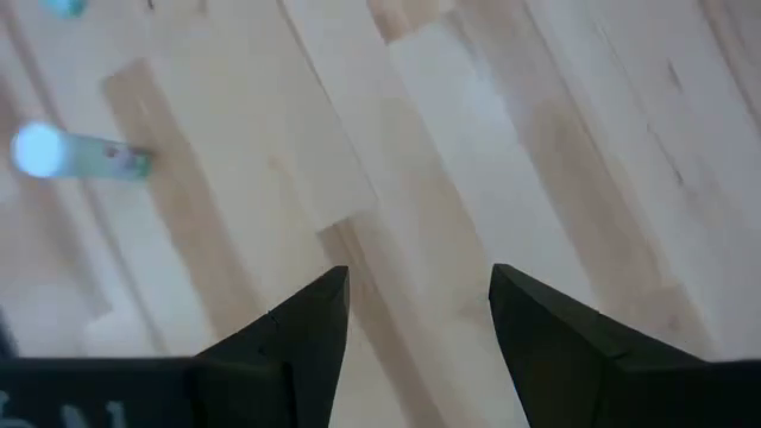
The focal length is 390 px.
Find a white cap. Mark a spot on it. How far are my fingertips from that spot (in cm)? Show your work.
Where the fingertips would meet: pixel (424, 282), depth ≈ 10.9 cm
White cap: pixel (38, 148), depth ≈ 18.6 cm
Ahead = object depth − fingertip depth = 18.6 − 10.9 = 7.7 cm
Right of the fingertips ≈ -18.1 cm
Down from the fingertips ≈ -5.2 cm
Distance = √(ahead² + right² + down²) = √(7.7² + (-18.1)² + (-5.2)²) = 20.3 cm
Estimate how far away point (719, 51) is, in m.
0.202
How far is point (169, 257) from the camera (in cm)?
24.9
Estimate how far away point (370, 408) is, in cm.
23.6
